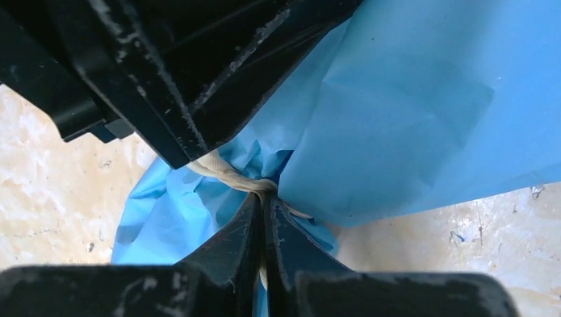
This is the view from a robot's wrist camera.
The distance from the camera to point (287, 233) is 10 cm.
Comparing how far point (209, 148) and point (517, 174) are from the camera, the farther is point (517, 174).
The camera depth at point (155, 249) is 17 cm.
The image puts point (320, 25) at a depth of 10 cm.
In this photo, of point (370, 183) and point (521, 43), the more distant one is point (370, 183).
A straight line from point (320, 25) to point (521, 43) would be 5 cm long.
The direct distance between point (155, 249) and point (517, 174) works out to 16 cm.
